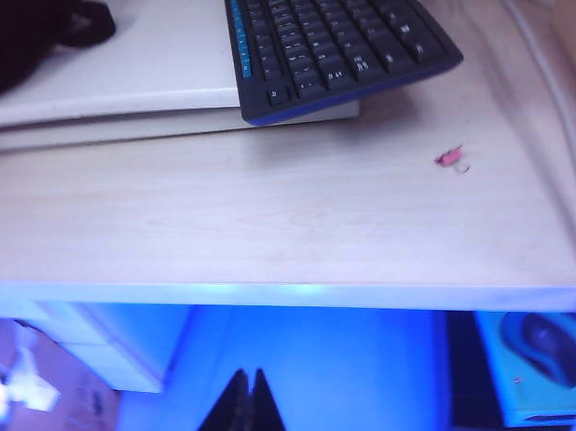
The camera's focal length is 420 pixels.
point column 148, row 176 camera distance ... 37.4 cm.
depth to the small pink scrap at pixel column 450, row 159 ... 30.1 cm.
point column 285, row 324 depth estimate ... 107.1 cm.
